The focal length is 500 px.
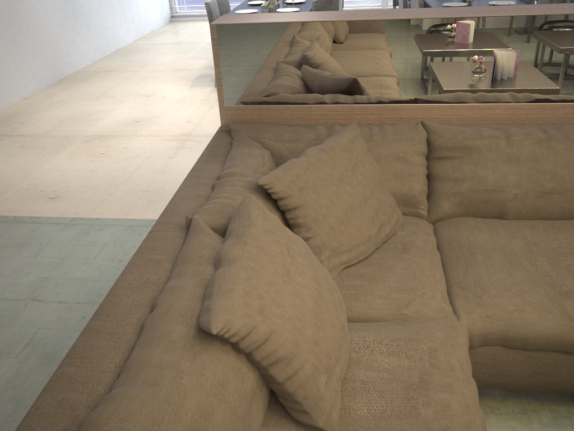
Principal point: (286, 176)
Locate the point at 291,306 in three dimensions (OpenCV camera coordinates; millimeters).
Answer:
(9, 272, 1037)

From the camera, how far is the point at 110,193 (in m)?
2.85

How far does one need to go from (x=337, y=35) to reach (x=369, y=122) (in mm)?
363

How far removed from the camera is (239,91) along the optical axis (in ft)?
6.47

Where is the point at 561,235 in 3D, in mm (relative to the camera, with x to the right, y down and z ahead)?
(875, 188, 1578)

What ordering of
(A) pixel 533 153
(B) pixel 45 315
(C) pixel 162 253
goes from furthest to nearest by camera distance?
(B) pixel 45 315 → (A) pixel 533 153 → (C) pixel 162 253

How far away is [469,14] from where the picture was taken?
1.76 meters

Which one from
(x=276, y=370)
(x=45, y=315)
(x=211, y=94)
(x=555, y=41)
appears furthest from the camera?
(x=211, y=94)

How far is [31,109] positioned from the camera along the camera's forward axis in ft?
14.4

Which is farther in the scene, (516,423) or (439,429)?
(516,423)

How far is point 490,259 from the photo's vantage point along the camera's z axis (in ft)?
4.86

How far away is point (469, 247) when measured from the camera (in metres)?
1.54

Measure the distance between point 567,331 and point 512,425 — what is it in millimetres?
371

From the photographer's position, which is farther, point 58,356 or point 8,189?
point 8,189

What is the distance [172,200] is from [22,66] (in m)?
4.02

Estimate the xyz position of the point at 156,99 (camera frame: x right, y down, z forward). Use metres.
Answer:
(-1.17, -0.70, 4.46)

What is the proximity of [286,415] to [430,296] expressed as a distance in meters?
0.54

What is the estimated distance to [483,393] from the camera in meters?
1.53

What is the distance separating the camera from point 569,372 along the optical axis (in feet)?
4.30

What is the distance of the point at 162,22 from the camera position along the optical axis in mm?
8003

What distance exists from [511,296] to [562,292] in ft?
0.45

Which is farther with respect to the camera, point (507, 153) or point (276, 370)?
point (507, 153)

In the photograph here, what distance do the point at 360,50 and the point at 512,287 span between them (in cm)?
97
